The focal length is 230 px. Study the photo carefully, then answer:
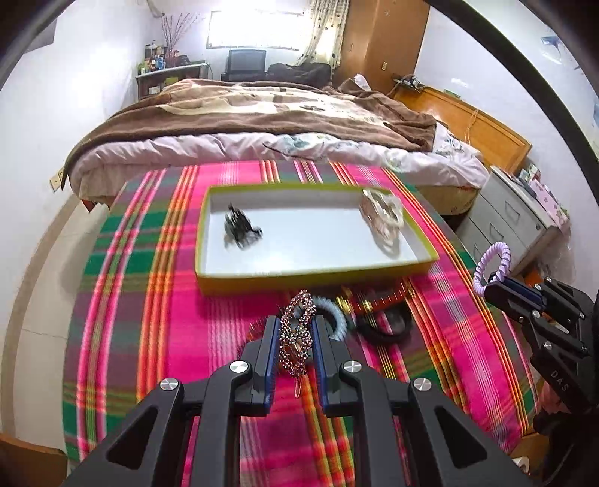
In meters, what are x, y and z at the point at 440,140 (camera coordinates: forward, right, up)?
(0.988, 0.821, 0.692)

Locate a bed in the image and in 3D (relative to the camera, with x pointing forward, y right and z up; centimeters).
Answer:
(262, 124), at (70.0, -12.1, 48.5)

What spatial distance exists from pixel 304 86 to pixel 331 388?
2.140 m

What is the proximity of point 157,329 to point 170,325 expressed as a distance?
0.014 m

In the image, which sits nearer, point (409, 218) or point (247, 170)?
point (409, 218)

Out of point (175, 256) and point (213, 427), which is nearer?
point (213, 427)

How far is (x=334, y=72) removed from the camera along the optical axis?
2003 mm

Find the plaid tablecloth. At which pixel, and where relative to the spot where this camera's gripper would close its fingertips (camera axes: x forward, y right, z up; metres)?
(157, 285), offset (0.079, -0.146, 0.010)

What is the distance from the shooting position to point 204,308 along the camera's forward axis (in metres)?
0.204

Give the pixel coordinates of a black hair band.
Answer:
(386, 330)

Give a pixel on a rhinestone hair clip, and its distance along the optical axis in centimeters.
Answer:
[298, 333], 12.5 centimeters

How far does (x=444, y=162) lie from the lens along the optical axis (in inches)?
31.79

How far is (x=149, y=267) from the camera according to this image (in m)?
0.221

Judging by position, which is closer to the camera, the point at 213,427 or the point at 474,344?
the point at 213,427

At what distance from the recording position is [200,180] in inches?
13.42

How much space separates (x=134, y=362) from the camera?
0.504 ft

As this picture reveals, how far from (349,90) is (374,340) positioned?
214.2 centimetres

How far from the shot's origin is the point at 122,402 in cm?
12.6

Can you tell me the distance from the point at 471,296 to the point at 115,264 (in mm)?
479

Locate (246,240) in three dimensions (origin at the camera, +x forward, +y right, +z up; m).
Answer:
(0.265, -0.059, 0.025)

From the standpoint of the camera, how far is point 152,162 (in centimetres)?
53.6
